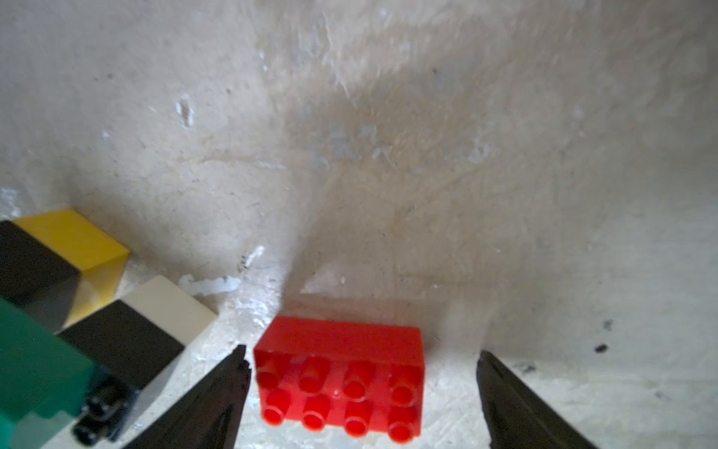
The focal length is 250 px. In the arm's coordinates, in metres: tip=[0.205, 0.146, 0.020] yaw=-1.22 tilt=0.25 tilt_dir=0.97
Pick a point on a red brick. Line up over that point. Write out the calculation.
Red brick: pixel (341, 369)
Going straight down, the gripper lands at: (358, 367)
Offset right in the image ≈ -0.006 m
Offset up in the image ≈ 0.002 m
Image right, in the arm's axes = (cos(yaw), sin(yaw)) = (cos(-1.22), sin(-1.22)) = (0.344, -0.939)
Image up, in the arm's axes = (-sin(yaw), cos(yaw)) = (0.939, 0.344)
Move = offset right × image right + offset up × image up = -0.006 × (0.344, -0.939) + 0.002 × (0.939, 0.344) = (0.000, 0.006) m
New position = tip + move = (0.205, 0.146) + (0.000, 0.006) = (0.205, 0.152) m
Distance to move = √(0.000² + 0.006²) = 0.006 m
Already lined up (within 0.02 m)? 0.006 < 0.02, so yes
